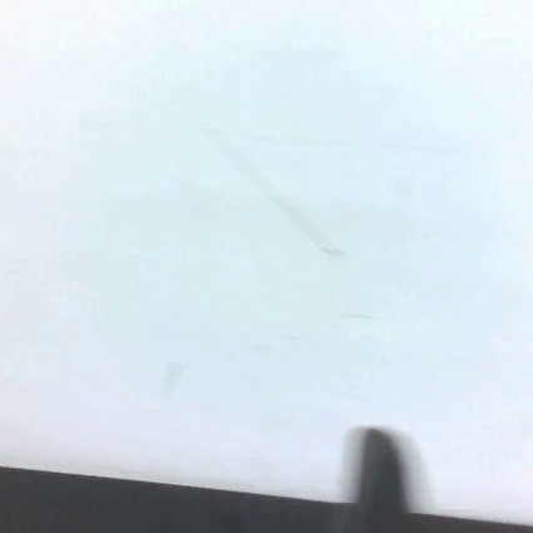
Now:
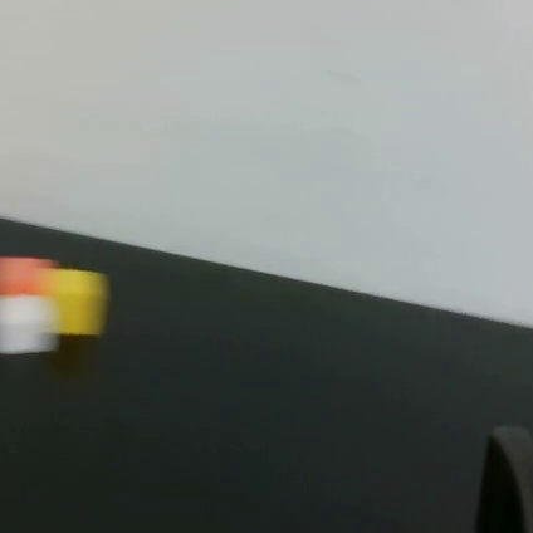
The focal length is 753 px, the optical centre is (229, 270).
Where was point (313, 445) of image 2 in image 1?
out of view
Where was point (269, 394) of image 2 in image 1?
out of view
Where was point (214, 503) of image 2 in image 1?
out of view
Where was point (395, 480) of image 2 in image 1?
out of view
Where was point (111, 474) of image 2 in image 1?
out of view
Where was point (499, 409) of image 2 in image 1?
out of view
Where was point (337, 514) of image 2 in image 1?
out of view
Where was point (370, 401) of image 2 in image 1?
out of view
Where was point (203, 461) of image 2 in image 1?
out of view
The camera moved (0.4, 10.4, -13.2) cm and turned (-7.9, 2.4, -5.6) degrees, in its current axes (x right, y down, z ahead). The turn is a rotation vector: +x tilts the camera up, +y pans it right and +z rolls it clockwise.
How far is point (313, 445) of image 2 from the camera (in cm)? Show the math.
In image 1: out of view, so can't triangulate
Depth ≈ 42.9 cm
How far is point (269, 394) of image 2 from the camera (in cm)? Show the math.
In image 1: out of view, so can't triangulate
Depth ≈ 46.3 cm
